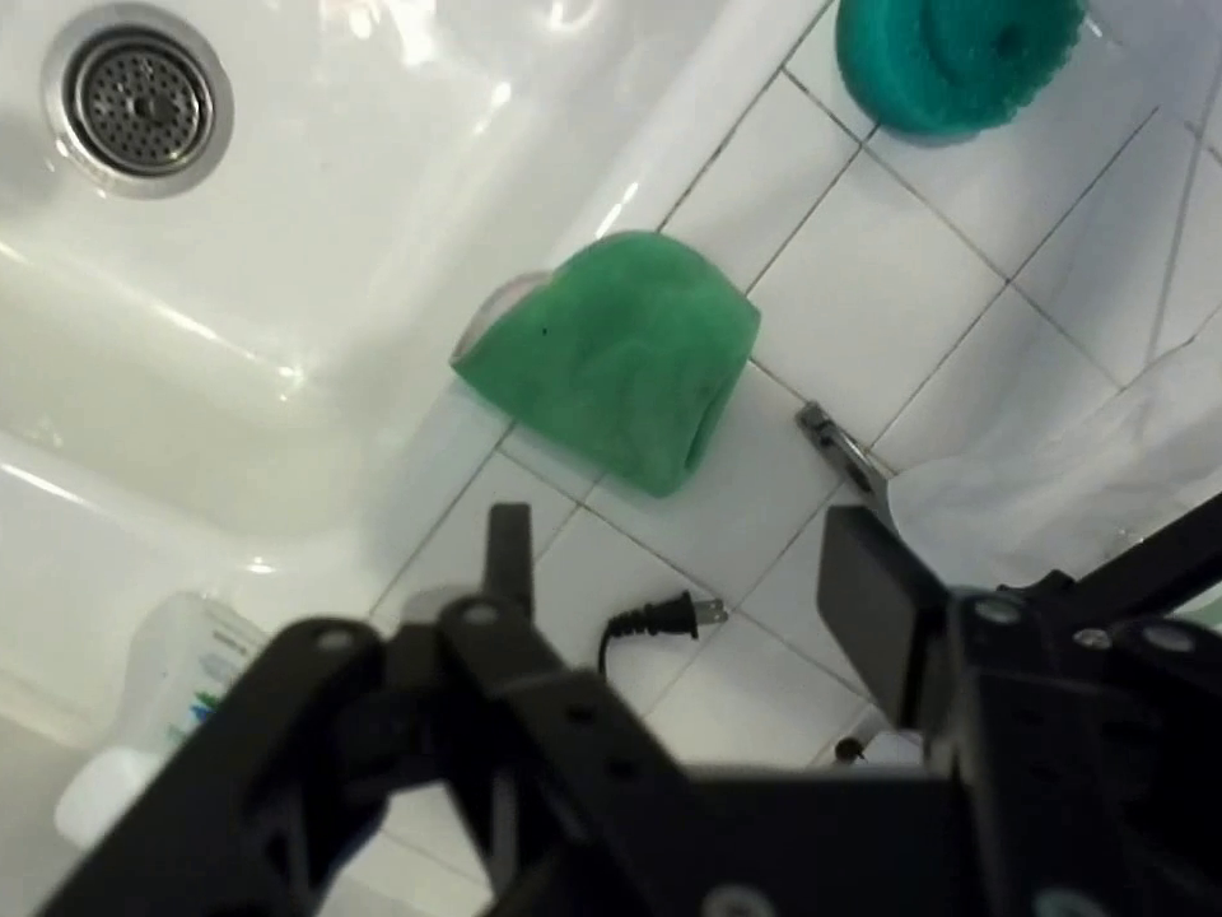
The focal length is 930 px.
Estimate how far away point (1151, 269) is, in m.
0.491
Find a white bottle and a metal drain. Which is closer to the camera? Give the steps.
White bottle: at (197, 645), depth ≈ 42.9 cm
Metal drain: at (140, 99), depth ≈ 58.7 cm
Comparison: 42.9 < 58.7
Answer: white bottle
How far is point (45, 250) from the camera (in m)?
0.593
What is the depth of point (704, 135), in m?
0.437
